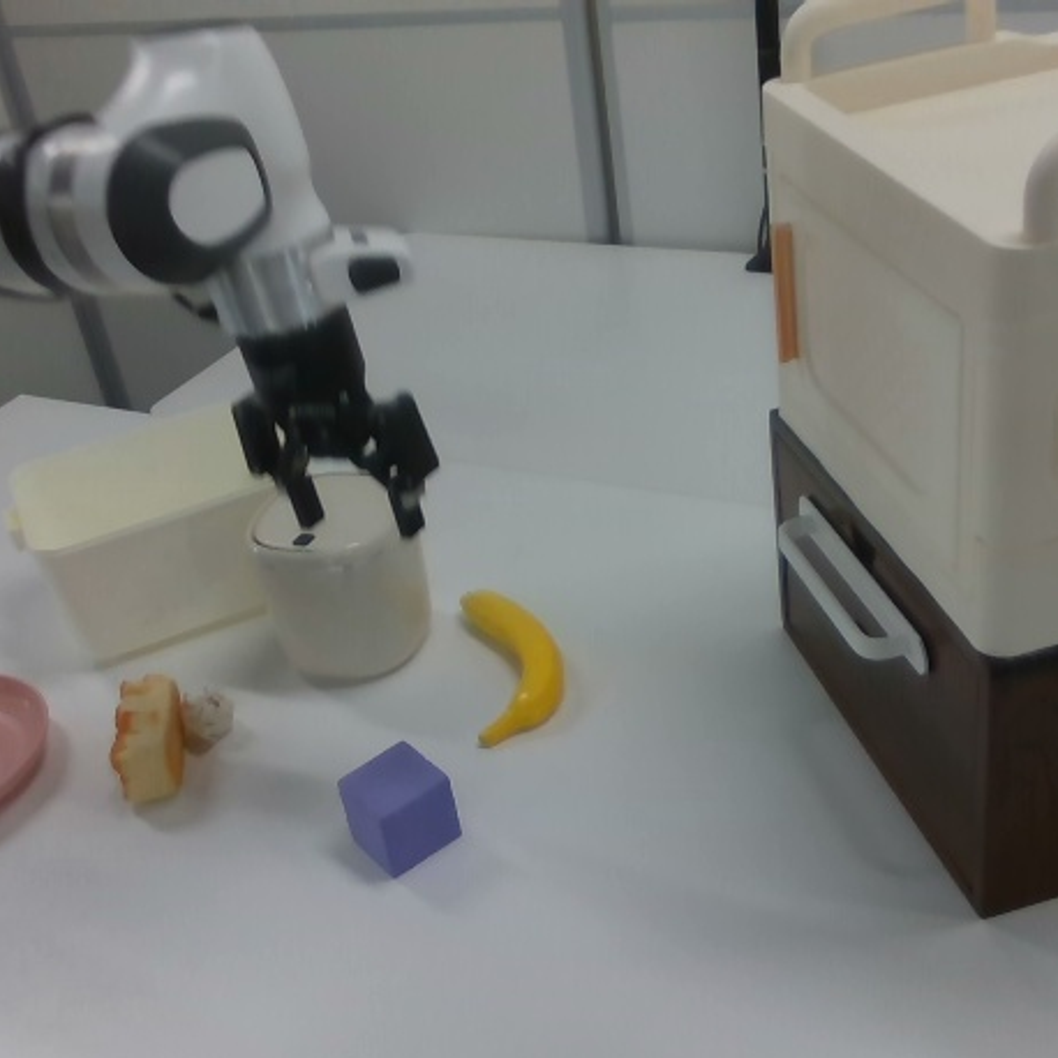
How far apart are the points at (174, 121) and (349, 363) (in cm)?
19.6
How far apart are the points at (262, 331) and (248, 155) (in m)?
0.13
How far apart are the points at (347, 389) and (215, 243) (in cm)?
15.7
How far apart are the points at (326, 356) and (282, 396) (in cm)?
3.9
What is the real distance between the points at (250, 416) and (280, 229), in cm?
16.4
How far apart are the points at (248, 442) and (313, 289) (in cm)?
15.6
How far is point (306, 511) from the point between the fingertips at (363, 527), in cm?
4.6
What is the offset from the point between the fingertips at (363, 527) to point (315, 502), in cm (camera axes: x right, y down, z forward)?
-3.8, -1.9, 2.0
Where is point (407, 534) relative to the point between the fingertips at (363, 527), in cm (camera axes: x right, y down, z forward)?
3.5, 0.5, -3.6
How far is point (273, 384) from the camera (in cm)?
90.0
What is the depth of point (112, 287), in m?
0.79
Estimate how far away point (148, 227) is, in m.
0.75
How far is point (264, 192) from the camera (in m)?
0.81
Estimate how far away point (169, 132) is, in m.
0.76
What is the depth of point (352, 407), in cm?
91.7
